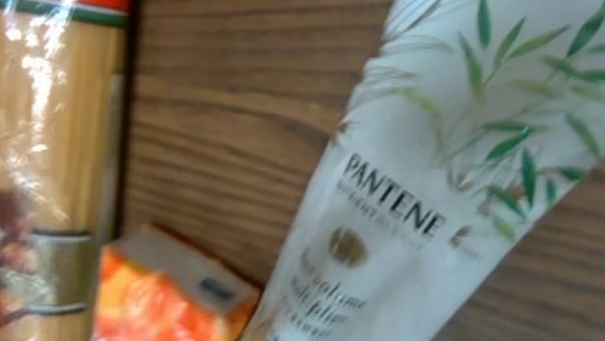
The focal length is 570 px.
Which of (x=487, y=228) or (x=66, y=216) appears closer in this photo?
(x=487, y=228)

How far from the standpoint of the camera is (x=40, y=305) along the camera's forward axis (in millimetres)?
200

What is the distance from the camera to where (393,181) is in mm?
134

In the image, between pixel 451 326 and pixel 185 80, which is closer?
pixel 451 326

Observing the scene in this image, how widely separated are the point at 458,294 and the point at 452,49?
67mm

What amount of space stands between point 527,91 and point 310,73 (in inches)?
2.80

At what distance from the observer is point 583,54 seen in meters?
0.12

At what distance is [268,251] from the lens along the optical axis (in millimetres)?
192

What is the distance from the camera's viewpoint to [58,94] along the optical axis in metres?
0.19

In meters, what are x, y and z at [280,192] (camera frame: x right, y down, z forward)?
(-0.007, 0.007, 0.187)

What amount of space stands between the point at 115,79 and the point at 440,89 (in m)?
0.12

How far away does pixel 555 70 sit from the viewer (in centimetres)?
12.4

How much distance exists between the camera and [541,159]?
0.412ft

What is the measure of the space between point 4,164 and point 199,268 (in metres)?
0.07

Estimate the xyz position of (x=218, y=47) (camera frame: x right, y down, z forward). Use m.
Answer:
(-0.027, -0.040, 0.188)

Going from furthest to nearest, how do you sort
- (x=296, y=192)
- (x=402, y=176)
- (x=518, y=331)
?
1. (x=296, y=192)
2. (x=518, y=331)
3. (x=402, y=176)

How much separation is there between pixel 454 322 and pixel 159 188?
113 mm

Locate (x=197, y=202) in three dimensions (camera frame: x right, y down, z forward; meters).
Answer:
(-0.037, 0.012, 0.201)

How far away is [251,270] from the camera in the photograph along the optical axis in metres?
0.20

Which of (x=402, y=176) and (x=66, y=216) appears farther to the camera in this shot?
(x=66, y=216)

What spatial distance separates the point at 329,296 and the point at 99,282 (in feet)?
0.29

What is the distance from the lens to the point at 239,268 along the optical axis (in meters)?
0.20

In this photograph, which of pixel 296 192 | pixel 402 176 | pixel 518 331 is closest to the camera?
pixel 402 176
